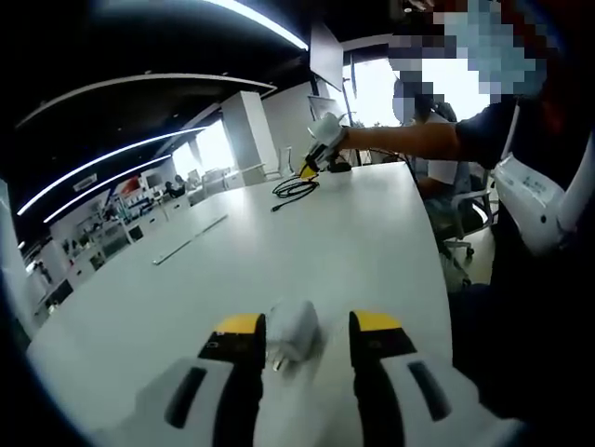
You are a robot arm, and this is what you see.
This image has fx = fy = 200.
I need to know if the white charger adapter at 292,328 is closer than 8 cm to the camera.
no

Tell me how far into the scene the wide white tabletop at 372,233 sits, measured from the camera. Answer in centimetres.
Approximately 29.5 cm.

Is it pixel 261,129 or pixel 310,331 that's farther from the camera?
Pixel 261,129 is more distant.

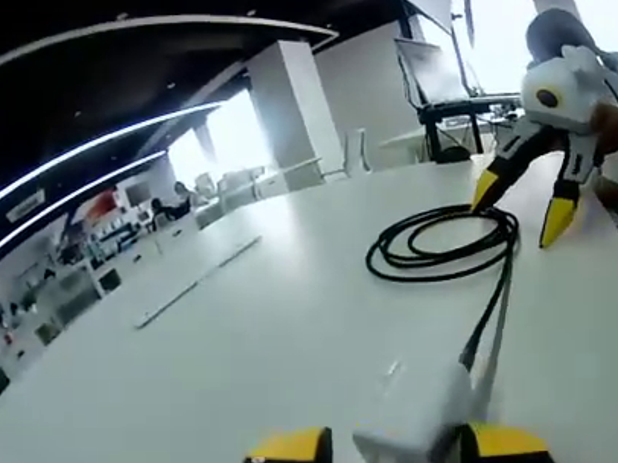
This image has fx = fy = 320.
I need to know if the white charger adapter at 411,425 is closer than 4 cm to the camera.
no

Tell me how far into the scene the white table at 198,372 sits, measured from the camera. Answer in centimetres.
Approximately 25.8 cm.

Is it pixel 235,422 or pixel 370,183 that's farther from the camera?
Pixel 370,183 is more distant.

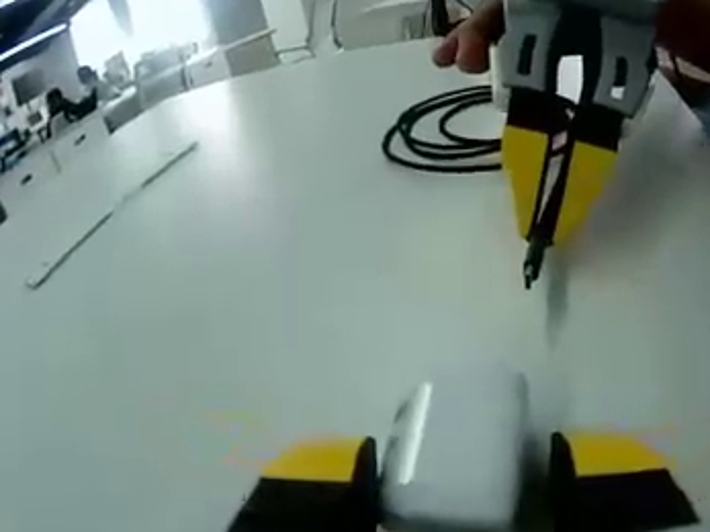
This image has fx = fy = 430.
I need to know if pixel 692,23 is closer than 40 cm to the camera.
yes

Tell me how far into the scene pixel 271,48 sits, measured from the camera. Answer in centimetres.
Approximately 371.6 cm.

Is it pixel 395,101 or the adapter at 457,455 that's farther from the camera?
Pixel 395,101 is more distant.

